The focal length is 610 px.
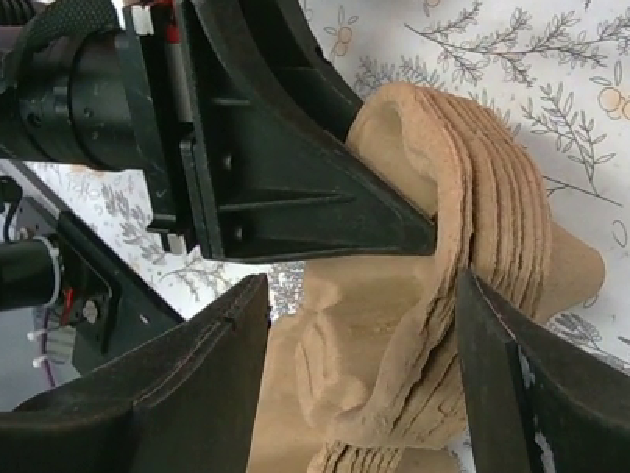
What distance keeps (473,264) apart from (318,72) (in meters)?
0.117

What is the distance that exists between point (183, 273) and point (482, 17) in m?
0.286

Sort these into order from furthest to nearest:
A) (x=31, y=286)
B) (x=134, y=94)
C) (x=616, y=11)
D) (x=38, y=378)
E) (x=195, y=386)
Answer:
1. (x=38, y=378)
2. (x=31, y=286)
3. (x=616, y=11)
4. (x=134, y=94)
5. (x=195, y=386)

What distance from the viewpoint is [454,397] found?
0.167m

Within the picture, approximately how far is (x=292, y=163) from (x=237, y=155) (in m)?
0.020

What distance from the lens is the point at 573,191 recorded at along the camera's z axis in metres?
0.250

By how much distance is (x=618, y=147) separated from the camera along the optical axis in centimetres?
23.6

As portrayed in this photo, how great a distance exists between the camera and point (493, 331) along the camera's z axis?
0.101m

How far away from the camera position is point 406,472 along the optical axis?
0.223 m

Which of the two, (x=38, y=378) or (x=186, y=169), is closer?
(x=186, y=169)

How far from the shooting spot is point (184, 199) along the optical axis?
0.748 feet

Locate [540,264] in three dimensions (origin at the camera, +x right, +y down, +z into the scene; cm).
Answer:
(5.9, 0.7, 15.7)

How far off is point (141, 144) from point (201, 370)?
0.471 feet

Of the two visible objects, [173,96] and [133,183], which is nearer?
[173,96]

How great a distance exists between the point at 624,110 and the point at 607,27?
35mm

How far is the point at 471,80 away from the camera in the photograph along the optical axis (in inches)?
10.98

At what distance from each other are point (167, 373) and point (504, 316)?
5.8cm

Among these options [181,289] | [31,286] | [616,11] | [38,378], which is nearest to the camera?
[616,11]

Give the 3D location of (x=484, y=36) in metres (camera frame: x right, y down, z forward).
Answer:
(0.078, -0.092, 0.272)

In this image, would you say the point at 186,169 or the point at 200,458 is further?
the point at 186,169

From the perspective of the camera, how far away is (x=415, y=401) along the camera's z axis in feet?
0.545

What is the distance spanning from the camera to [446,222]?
0.149 m

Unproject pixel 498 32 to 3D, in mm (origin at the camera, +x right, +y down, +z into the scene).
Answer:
(83, -93, 267)
